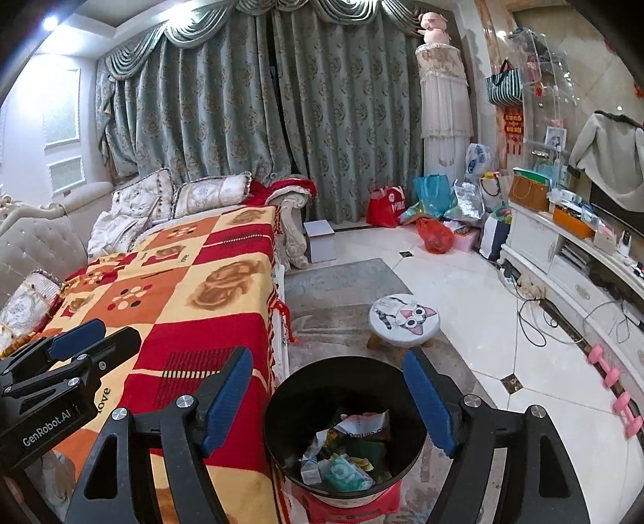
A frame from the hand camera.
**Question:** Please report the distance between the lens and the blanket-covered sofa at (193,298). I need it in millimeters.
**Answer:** 490 mm

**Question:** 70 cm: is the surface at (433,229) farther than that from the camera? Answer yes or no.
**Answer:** Yes

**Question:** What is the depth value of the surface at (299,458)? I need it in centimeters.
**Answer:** 35.9 cm

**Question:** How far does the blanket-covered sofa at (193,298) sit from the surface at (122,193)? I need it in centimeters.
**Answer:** 206.8 cm

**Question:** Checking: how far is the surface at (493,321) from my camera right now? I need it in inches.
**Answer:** 39.8 in

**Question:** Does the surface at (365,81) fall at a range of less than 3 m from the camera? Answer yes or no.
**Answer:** Yes

